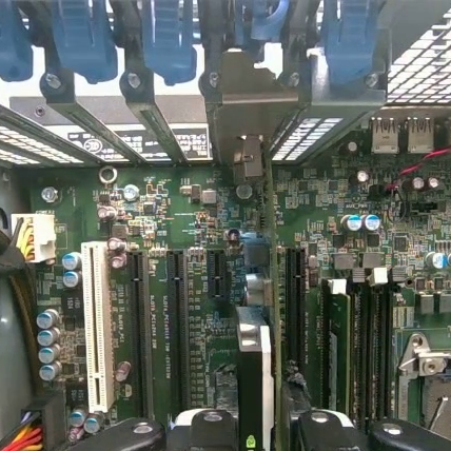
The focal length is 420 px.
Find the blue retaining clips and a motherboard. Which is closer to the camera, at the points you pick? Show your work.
Blue retaining clips: at (164, 43), depth ~ 9.3 cm
Motherboard: at (408, 210), depth ~ 21.9 cm
Depths: 9.3 < 21.9
Answer: blue retaining clips
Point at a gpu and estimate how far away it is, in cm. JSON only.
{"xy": [254, 390], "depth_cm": 12.9}
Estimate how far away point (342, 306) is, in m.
0.196
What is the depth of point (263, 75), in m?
0.105
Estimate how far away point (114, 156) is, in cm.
19.6
